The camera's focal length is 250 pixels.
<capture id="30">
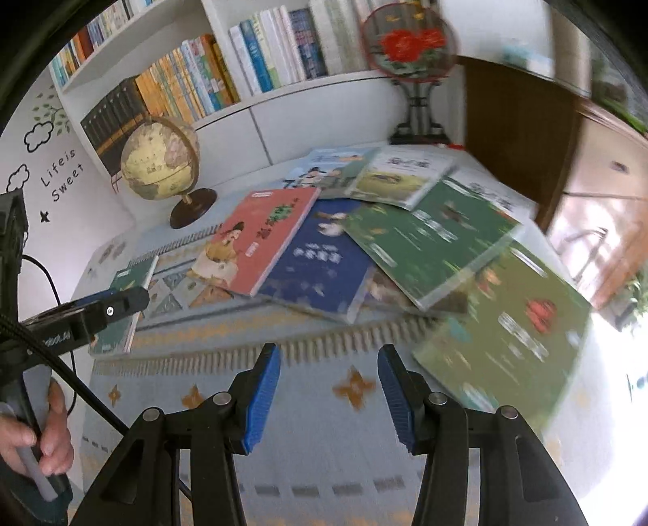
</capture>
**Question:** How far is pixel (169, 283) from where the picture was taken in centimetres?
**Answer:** 39.3 centimeters

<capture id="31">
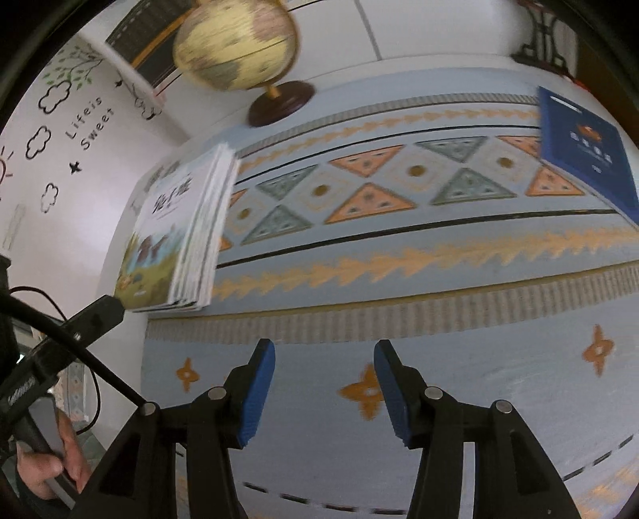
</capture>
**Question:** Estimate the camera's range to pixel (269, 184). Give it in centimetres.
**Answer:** 28.0 centimeters

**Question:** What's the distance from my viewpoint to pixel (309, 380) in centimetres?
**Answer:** 18.2 centimeters

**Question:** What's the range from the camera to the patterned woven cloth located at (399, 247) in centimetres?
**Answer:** 19.1 centimeters

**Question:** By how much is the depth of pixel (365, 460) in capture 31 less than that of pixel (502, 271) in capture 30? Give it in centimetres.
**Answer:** 10.7 centimeters

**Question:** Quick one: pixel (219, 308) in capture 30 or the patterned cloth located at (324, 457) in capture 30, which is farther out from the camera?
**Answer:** Pixel (219, 308) in capture 30

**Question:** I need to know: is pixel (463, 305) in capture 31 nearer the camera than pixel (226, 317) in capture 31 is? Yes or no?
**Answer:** Yes

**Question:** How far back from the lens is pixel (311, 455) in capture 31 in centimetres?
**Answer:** 16.0 centimeters

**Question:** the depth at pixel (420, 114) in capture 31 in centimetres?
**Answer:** 23.4 centimeters

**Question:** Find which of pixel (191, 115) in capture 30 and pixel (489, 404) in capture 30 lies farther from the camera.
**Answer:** Pixel (191, 115) in capture 30

